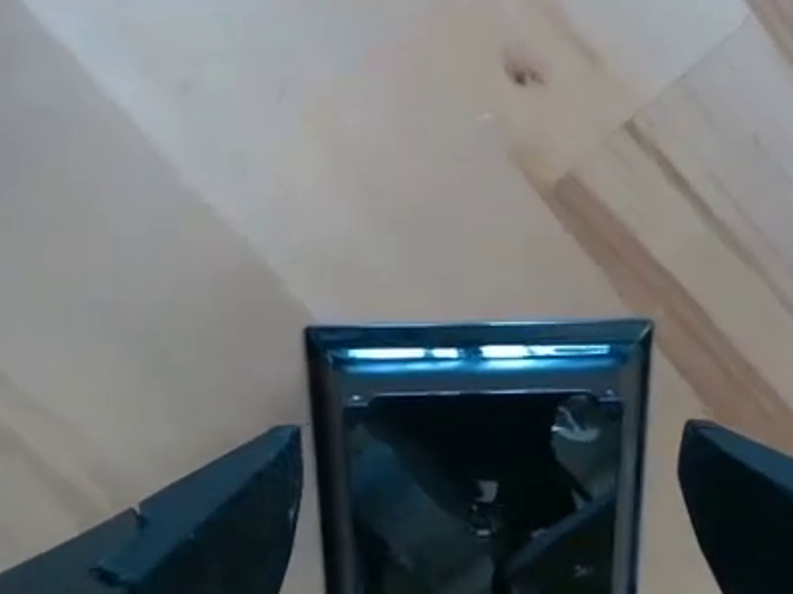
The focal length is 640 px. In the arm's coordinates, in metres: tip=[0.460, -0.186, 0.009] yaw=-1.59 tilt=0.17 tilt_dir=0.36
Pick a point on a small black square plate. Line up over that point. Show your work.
Small black square plate: at (477, 416)
Where the gripper would land: (500, 442)
Gap right in the image ~ -0.004 m
Gap up in the image ~ 0.005 m
Image right, in the arm's axes = (cos(yaw), sin(yaw)) = (cos(-1.59), sin(-1.59)) = (-0.019, -1.000)
Image up, in the arm's axes = (-sin(yaw), cos(yaw)) = (1.000, -0.019)
Move = gap right * image right + gap up * image up = -0.004 * (-0.019, -1.000) + 0.005 * (1.000, -0.019) = (0.005, 0.004) m
New position = tip + move = (0.460, -0.186) + (0.005, 0.004) = (0.465, -0.182) m
Distance to move = sqrt(0.005**2 + 0.004**2) = 0.006 m
Lined up to begin with (within 0.02 m)? 0.006 < 0.02, so yes
